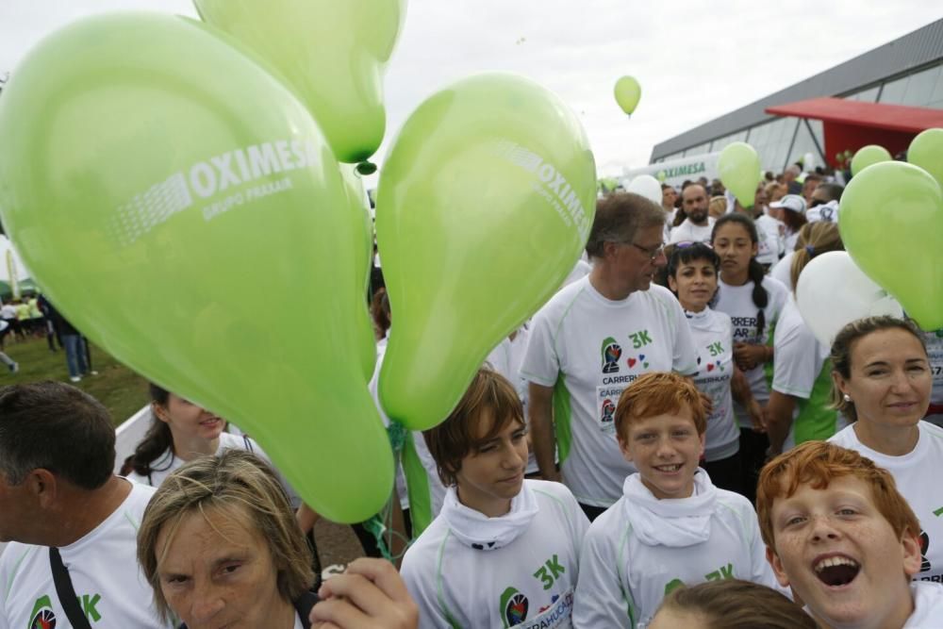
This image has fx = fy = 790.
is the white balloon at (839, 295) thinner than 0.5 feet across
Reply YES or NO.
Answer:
NO
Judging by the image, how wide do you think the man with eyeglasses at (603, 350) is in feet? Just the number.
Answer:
1.4
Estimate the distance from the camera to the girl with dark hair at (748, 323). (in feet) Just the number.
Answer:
8.7
